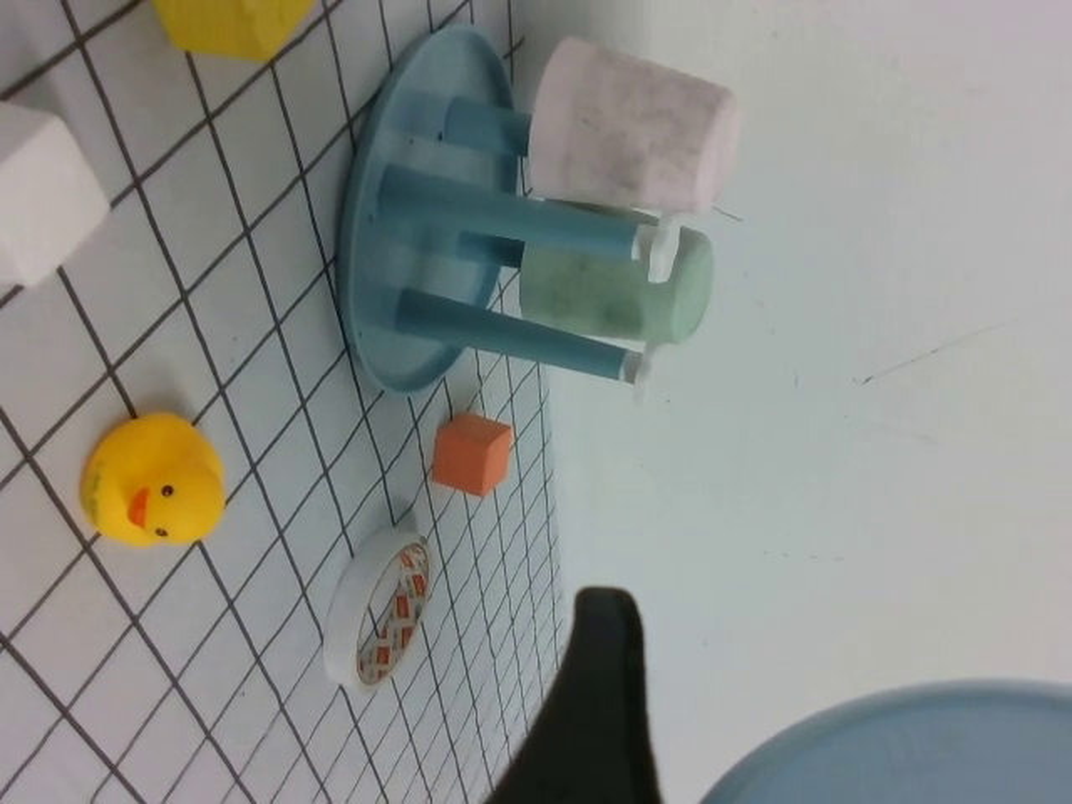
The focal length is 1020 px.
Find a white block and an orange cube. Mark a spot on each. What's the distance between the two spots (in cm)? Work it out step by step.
White block: pixel (42, 195), depth ≈ 26.6 cm
Orange cube: pixel (473, 453), depth ≈ 62.0 cm
Difference in the image plane ≈ 12.0 cm
Depth difference = 62.0 - 26.6 = 35.4 cm
Distance = √(difference in the image plane² + depth difference²) = √(12.0² + 35.4²) = 37.4 cm
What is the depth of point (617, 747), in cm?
8.1
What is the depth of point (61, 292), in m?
0.316
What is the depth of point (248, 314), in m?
0.411
